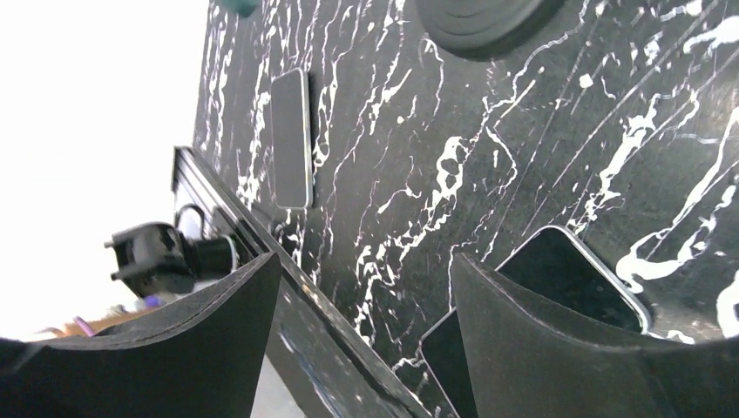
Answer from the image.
[INFO] end effector approach distance the phone located at column 291, row 150: 9.3 in
[INFO] left or right from the gripper to the phone located at column 291, row 150: left
